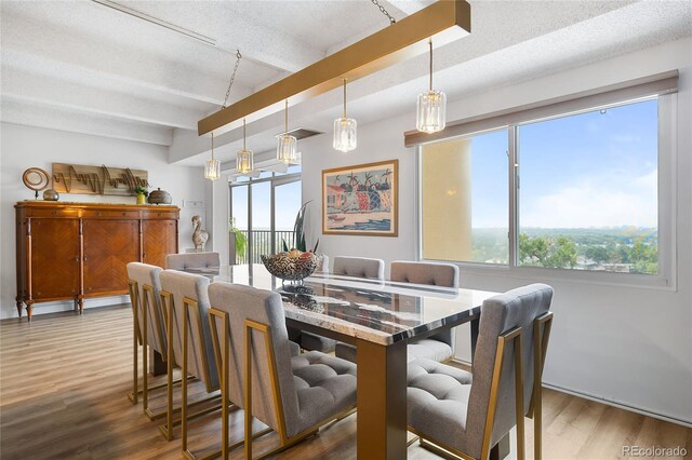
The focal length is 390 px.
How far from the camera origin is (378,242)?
13.1 feet

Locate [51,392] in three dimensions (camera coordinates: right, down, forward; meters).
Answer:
(-2.05, 1.13, 2.69)

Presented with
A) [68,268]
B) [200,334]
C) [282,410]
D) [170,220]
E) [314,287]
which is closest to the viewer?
[282,410]

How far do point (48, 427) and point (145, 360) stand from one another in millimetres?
616

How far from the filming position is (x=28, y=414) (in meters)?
2.38

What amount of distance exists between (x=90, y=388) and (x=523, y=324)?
2920mm

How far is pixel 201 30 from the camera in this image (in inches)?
107

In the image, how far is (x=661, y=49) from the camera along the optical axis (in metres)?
2.30

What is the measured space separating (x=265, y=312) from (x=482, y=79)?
7.87 ft

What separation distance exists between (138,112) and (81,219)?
1.63m

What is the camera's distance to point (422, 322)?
144 cm

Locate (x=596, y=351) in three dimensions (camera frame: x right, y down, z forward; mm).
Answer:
(1665, 809, 2564)

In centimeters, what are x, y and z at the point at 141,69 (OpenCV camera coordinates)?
(-184, -144, 346)

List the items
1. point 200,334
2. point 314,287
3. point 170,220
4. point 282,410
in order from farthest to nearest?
point 170,220 → point 314,287 → point 200,334 → point 282,410

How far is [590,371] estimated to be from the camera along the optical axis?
2.58 metres

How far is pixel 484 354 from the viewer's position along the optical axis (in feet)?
4.28

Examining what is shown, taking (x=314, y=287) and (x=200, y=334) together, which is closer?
(x=200, y=334)

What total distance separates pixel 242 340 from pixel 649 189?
2595 millimetres

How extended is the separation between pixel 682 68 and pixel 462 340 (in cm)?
236

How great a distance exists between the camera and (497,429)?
4.45 ft

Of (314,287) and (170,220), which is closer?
(314,287)

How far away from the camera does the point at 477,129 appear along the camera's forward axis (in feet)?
10.3
